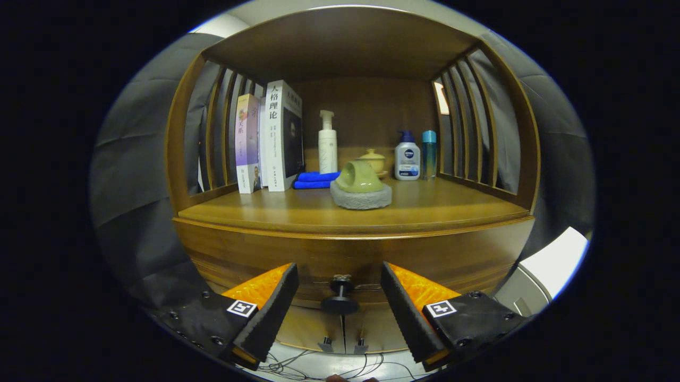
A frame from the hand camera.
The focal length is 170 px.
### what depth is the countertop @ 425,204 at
Roughly 212 mm

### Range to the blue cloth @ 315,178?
Roughly 329 mm

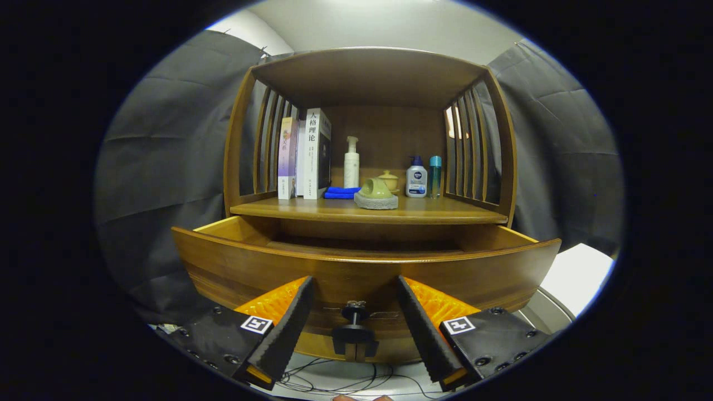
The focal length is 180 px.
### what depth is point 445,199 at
Roughly 495 mm

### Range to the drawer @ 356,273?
Roughly 135 mm

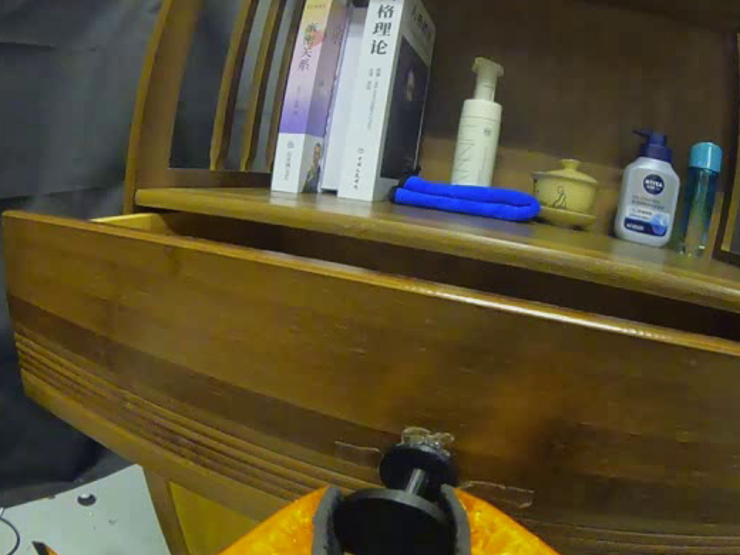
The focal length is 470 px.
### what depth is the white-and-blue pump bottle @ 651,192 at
Roughly 412 mm

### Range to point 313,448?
Roughly 162 mm

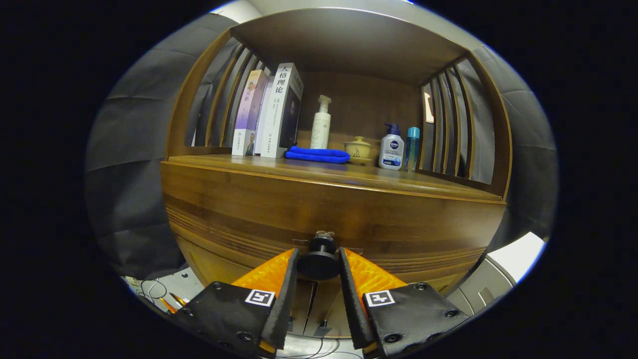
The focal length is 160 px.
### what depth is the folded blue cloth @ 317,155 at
Roughly 326 mm

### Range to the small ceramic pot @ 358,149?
Roughly 384 mm

